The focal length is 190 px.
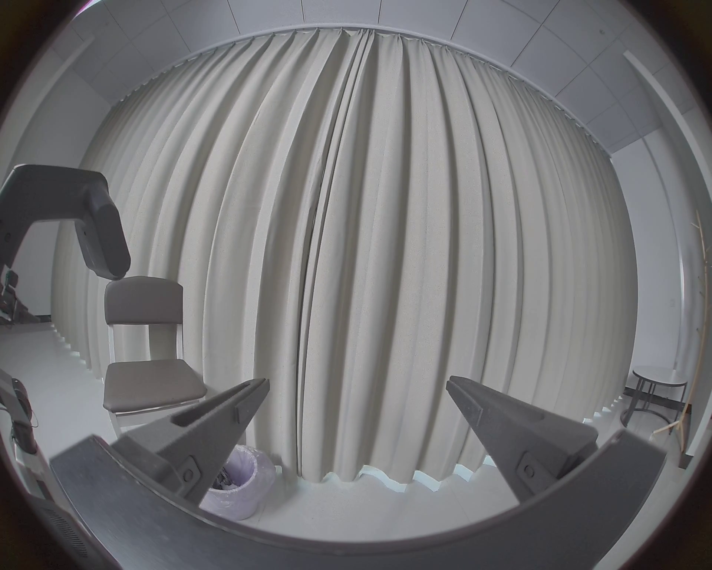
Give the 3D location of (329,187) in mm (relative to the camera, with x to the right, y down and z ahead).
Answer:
(-91, -351, 640)

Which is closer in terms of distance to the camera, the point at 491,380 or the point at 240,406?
the point at 240,406

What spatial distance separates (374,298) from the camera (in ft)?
2.135

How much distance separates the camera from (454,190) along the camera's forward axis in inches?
26.32

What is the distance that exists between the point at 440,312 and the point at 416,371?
236mm

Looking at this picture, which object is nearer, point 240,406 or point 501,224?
point 240,406

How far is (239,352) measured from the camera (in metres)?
0.690

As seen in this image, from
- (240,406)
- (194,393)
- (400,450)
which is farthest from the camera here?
(400,450)

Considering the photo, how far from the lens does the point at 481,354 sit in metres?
0.647

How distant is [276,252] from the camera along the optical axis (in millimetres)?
650

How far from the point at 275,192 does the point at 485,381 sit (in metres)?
1.129

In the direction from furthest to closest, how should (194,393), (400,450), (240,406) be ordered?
(400,450)
(194,393)
(240,406)

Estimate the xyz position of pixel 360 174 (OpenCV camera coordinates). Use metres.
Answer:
(0.021, -0.441, 0.699)

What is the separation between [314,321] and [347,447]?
53.7 cm

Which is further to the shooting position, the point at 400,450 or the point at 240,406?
the point at 400,450

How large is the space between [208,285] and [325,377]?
55.2cm

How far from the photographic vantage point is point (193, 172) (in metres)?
0.681

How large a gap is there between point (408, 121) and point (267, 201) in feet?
2.419

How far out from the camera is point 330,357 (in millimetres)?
636

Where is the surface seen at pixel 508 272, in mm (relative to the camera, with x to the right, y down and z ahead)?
(626, -54, 654)

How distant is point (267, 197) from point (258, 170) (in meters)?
0.154

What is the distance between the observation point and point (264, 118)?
65.7 cm

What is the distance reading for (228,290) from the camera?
2.161 feet
